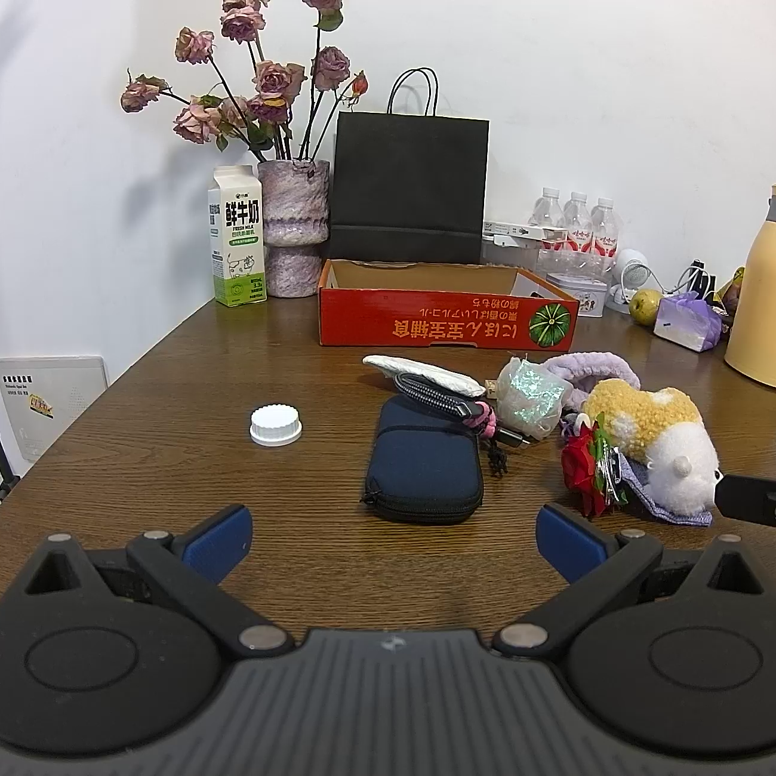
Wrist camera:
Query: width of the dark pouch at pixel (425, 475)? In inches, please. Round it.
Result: 3in
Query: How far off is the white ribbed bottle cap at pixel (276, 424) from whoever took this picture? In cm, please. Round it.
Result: 33cm
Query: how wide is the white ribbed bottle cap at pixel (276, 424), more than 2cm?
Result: yep
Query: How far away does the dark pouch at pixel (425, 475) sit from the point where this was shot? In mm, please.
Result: 267mm
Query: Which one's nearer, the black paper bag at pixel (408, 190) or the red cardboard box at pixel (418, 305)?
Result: the red cardboard box
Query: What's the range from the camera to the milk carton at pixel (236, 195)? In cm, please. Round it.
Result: 62cm
